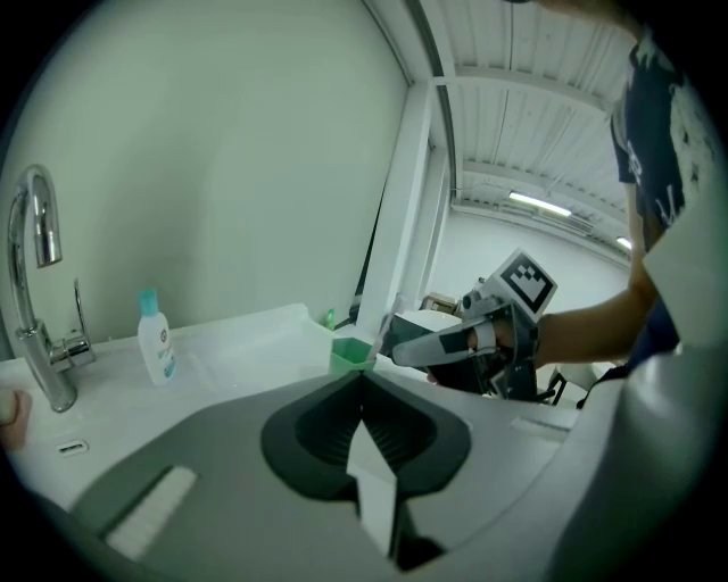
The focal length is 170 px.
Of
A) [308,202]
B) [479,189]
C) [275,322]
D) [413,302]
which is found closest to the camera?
[275,322]

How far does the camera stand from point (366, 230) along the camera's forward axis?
3.568 ft

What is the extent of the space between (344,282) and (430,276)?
6.609ft

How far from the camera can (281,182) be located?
18.84 inches

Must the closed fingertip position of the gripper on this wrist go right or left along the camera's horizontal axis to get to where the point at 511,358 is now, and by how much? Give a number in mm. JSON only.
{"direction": "right", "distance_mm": 141}

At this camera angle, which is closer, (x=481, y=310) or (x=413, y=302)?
(x=481, y=310)

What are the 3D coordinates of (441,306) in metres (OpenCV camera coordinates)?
(1.240, 0.264, 2.529)

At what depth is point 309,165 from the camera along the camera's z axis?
543 mm

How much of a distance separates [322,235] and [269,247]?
27.6cm

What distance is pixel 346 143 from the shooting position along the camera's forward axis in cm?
64.8

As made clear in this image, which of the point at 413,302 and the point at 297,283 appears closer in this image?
the point at 297,283

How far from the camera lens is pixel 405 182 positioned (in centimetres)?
104.1

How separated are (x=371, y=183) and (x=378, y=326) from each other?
3.137ft

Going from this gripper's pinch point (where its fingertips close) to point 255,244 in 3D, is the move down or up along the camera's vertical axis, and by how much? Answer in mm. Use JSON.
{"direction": "up", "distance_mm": 194}

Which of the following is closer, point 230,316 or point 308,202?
point 230,316

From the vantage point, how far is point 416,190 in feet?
3.669

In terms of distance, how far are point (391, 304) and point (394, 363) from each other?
3.717 ft

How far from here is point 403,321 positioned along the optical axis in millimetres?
1110

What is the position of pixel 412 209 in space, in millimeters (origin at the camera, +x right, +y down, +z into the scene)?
(354, -567, 1128)

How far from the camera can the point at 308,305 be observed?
0.821 meters

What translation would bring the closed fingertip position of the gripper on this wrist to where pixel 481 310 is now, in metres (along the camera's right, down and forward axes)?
(0.126, -0.029, 0.060)

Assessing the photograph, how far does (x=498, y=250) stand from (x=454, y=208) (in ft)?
4.124

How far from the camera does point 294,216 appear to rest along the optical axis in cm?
57.5

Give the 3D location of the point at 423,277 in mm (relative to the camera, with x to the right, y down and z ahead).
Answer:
(940, -178, 2542)

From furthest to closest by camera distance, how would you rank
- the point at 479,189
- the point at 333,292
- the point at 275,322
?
the point at 479,189
the point at 333,292
the point at 275,322

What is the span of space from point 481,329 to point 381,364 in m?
0.251

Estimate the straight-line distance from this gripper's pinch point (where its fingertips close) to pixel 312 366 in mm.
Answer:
261
